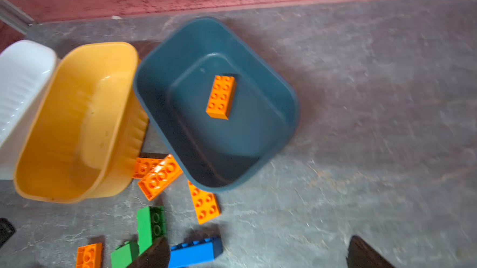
* **fingertip offset to the blue brick at pixel x=195, y=252 (inches; use signs: + is right and up and forward):** [-2.9, -5.0, 3.3]
* **alignment offset from the gripper axis to the chunky orange brick at pixel x=224, y=86 (inches; count right and up as positive):** [-1.9, 1.4]
* **fingertip-to-yellow tub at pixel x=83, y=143 lateral offset (inches; use signs: + is right):** -12.5
